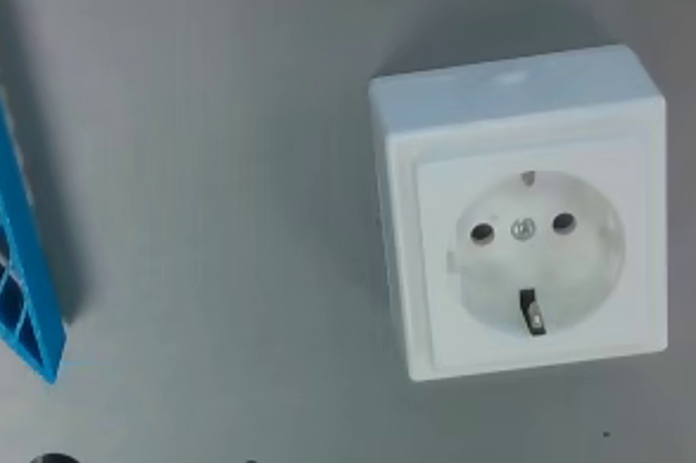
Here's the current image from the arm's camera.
What is the depth value of the white socket seen at [523, 162] (mm)?
Answer: 313 mm
For a two-finger grasp, how wide is the white socket seen at [523, 162] (mm)?
Answer: 62 mm
